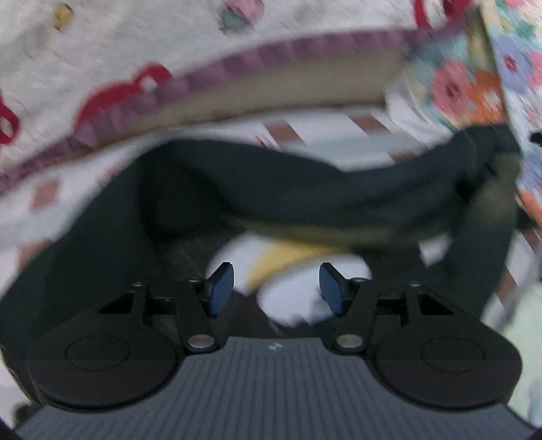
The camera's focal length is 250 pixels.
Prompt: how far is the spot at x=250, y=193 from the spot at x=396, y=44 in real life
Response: 42.3 centimeters.

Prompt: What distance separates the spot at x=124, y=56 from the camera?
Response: 27.2 centimeters.

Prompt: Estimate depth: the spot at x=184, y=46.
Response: 30.2 centimeters.

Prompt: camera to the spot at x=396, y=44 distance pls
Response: 38.1 centimeters.

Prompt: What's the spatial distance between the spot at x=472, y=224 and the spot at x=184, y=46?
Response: 47.4 centimeters.

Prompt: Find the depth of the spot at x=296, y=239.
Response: 27.9 centimeters.

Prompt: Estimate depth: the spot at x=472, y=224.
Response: 26.6 centimeters.

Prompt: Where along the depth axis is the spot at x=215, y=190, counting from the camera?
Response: 26.4 centimeters.

